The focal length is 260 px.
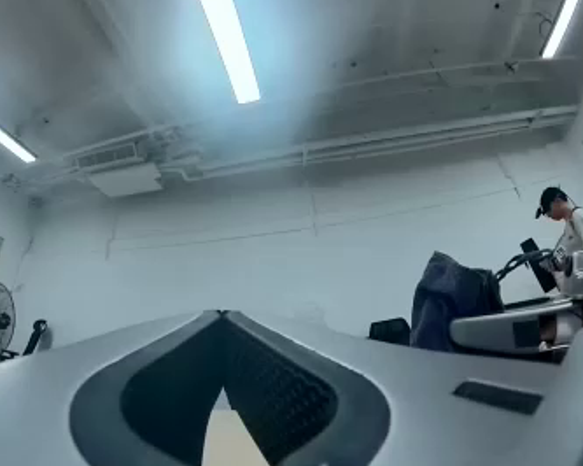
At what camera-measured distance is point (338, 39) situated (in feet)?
7.96

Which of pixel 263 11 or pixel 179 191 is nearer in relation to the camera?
pixel 263 11

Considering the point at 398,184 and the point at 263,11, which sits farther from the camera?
the point at 398,184

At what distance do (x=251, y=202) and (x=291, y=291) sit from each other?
3.721 ft

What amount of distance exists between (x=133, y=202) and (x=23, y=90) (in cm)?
207.8

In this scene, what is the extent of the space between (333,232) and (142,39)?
110.16 inches

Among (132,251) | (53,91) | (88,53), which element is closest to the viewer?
(88,53)

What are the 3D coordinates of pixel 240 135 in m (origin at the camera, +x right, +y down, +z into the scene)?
(-0.634, -1.261, 3.224)

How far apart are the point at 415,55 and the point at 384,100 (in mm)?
712

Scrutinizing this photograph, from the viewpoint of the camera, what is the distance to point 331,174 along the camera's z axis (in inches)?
124.74

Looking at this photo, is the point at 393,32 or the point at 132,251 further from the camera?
the point at 132,251

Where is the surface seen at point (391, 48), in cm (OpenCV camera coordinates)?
(129.2, -208.2, 265.2)

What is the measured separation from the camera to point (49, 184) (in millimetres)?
3080

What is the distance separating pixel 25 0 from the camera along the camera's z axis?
3.088ft

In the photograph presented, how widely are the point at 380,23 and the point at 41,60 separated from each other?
3694mm

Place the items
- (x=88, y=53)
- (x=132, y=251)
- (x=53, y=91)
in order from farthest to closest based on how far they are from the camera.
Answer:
(x=132, y=251), (x=53, y=91), (x=88, y=53)

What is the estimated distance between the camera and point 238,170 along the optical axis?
2787 millimetres

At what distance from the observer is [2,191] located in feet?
8.46

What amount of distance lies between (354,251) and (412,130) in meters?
1.39

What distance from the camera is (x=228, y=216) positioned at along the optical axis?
3079mm

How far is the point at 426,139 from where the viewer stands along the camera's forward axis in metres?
2.71

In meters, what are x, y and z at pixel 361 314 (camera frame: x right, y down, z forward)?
(0.685, 0.791, 2.631)

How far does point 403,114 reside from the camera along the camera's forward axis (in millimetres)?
3210
